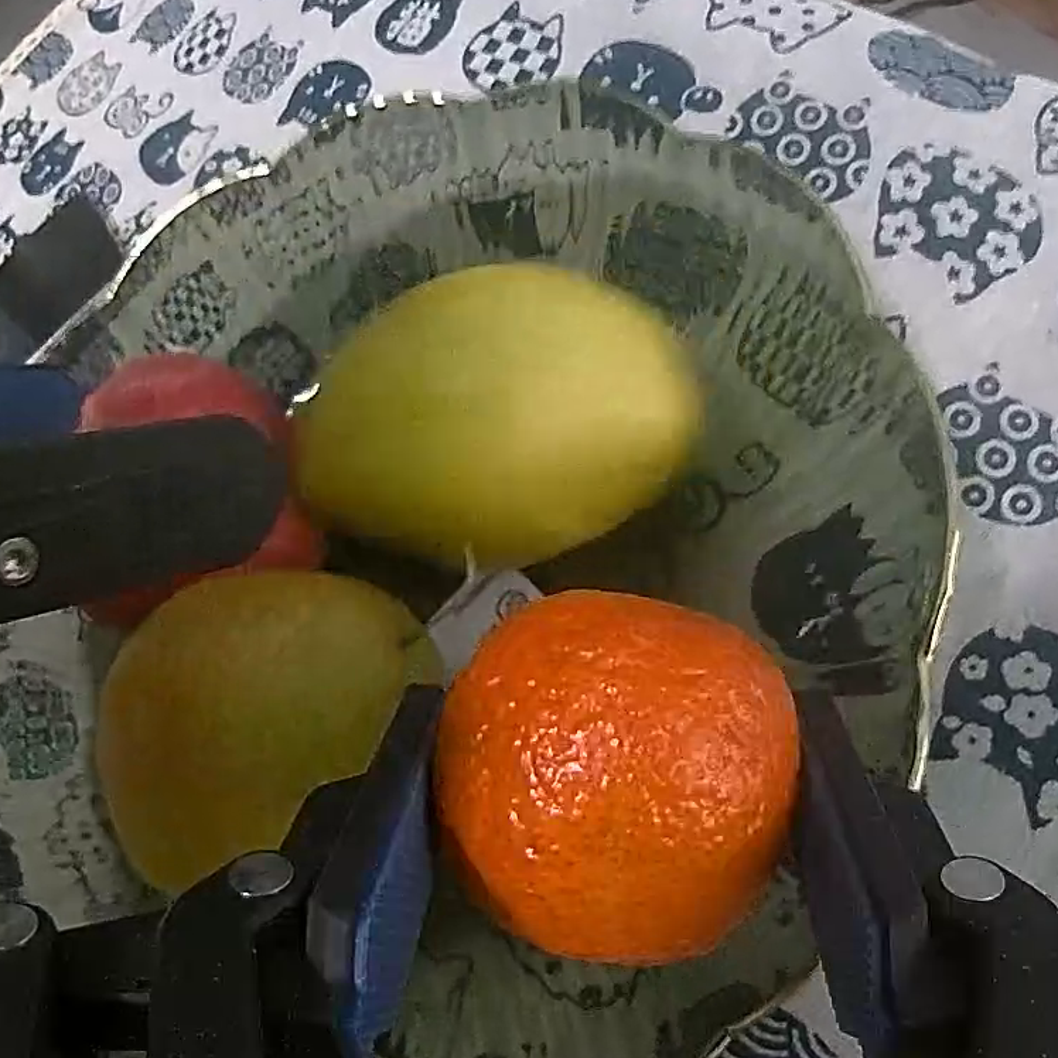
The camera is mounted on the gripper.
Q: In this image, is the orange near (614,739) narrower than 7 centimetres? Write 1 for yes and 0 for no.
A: 1
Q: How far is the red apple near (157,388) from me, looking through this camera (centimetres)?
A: 18.0 centimetres.
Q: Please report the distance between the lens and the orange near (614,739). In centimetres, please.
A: 9.1 centimetres.
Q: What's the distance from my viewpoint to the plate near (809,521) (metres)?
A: 0.187 metres.
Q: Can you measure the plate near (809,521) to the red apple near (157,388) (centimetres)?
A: 15.0 centimetres.
